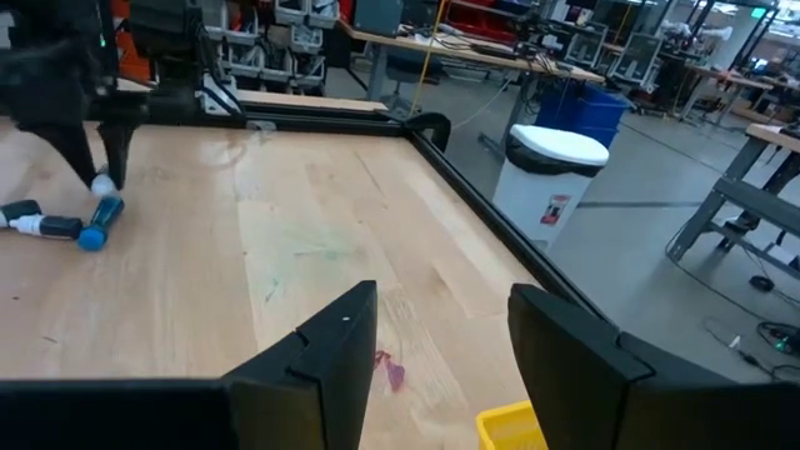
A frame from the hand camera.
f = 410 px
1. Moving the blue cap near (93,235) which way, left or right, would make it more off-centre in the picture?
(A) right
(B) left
B
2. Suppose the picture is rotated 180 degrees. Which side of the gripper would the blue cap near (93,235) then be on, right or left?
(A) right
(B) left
A
